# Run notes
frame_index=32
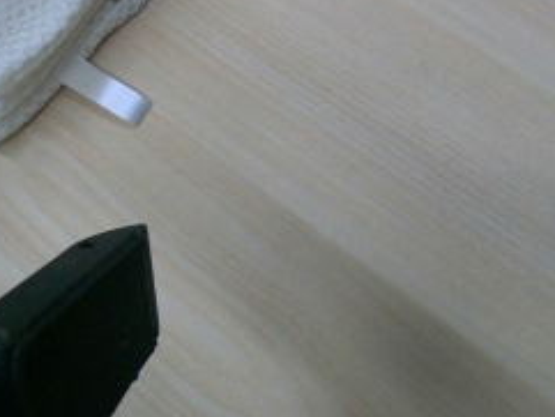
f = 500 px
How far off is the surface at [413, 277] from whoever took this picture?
14.9 centimeters
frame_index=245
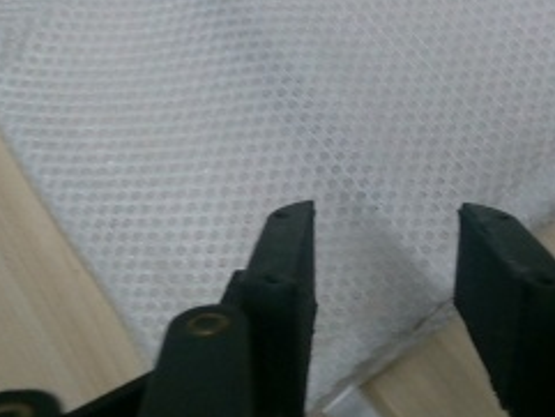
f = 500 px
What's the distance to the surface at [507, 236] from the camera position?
8.1 centimeters
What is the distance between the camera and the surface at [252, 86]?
15.6 centimeters
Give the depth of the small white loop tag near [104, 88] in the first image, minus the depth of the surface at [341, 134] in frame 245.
3.5 centimeters
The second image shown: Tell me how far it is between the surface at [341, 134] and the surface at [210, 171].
4.1 centimeters
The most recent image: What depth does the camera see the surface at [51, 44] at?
17.1 centimeters
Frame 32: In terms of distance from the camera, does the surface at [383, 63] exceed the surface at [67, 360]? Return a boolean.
true
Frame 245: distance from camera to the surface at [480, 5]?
14.5 centimeters
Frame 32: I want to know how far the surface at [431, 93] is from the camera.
15.9 centimeters
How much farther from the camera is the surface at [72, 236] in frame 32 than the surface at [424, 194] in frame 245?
3.6 centimeters
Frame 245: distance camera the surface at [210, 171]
15.4 centimeters
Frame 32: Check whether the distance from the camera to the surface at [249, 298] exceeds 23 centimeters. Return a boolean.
false
